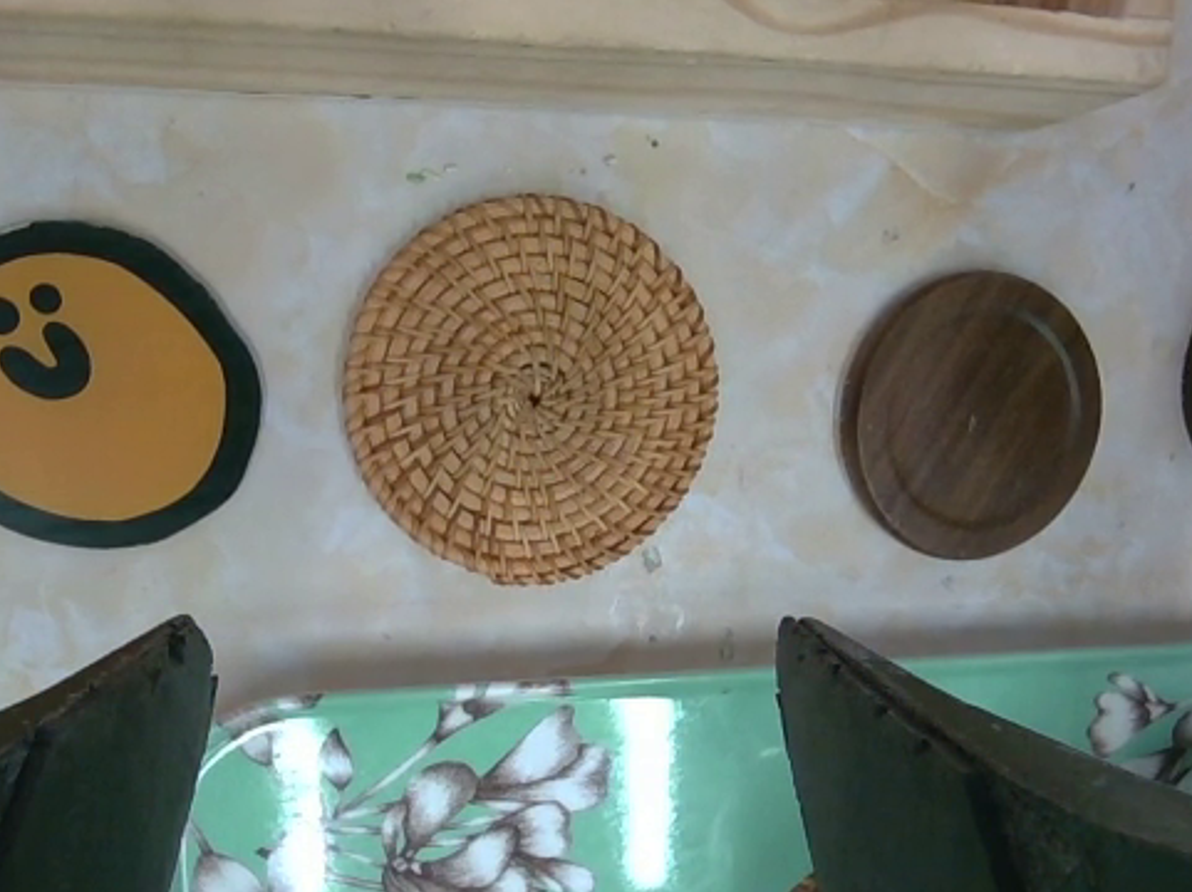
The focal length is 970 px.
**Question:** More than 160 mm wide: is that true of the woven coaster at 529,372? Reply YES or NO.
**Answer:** NO

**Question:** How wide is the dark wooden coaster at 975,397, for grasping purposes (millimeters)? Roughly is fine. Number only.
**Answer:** 90

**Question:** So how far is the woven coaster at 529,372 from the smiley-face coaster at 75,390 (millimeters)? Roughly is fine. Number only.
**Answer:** 120

